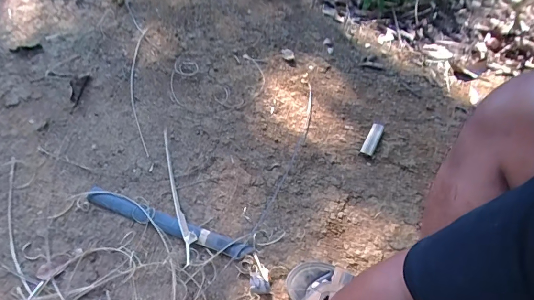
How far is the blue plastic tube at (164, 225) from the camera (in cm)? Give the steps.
Opposite edges: (90, 194), (247, 254)
True span ~ 35.3 cm
Span in the image = sqrt((247 - 90)**2 + (254 - 194)**2) = 168 px
Focal length ~ 340 px
Distance = focal length * true span / span in the image = 340 * 35.3 / 168 = 71.4 cm
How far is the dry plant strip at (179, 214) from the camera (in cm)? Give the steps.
Opposite edges: (166, 128), (189, 265)
True span ~ 30.7 cm
Span in the image = sqrt((189 - 166)**2 + (265 - 128)**2) = 139 px
Distance = focal length * true span / span in the image = 340 * 30.7 / 139 = 75.1 cm
